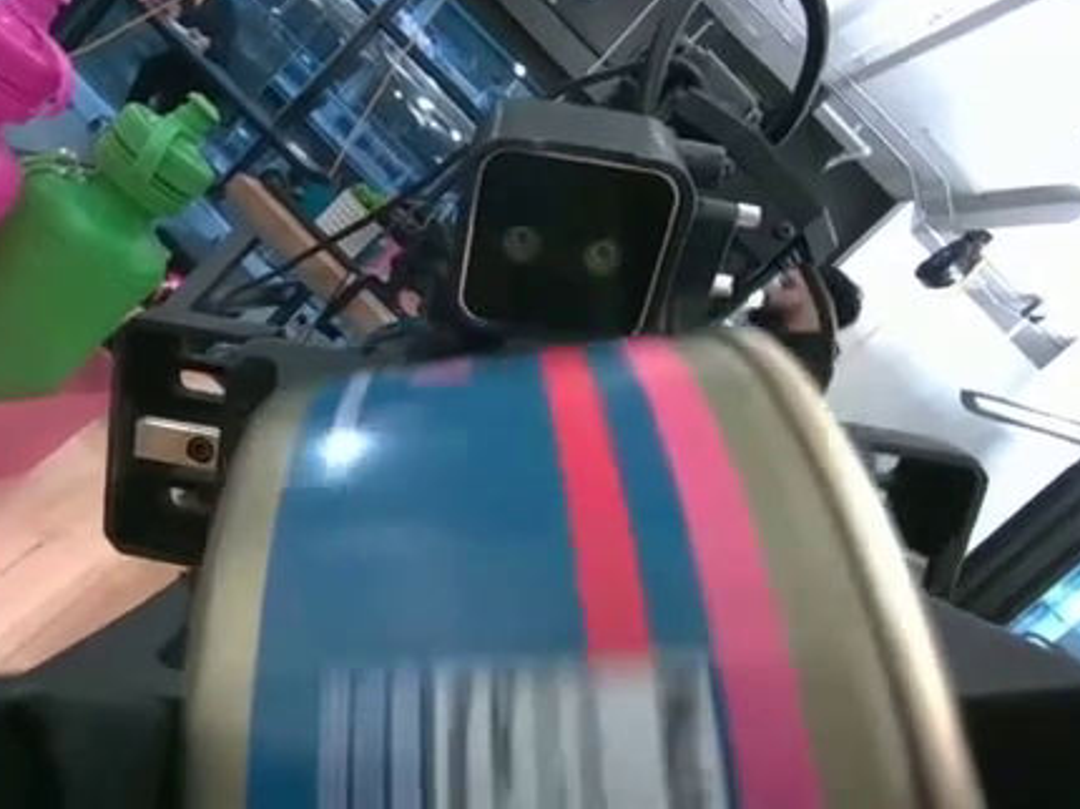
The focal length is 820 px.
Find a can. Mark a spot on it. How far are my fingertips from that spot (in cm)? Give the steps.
Where the fingertips would meet: pixel (507, 507), depth ≈ 11.0 cm
Can: pixel (558, 596), depth ≈ 5.4 cm
Ahead = object depth − fingertip depth = 5.4 − 11.0 = -5.6 cm
Right of the fingertips ≈ -0.2 cm
Down from the fingertips ≈ -0.4 cm
Distance = √(ahead² + right² + down²) = √((-5.6)² + (-0.2)² + (-0.4)²) = 5.6 cm
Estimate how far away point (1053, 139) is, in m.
3.441
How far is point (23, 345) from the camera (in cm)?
34.6
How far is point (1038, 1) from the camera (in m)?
3.044
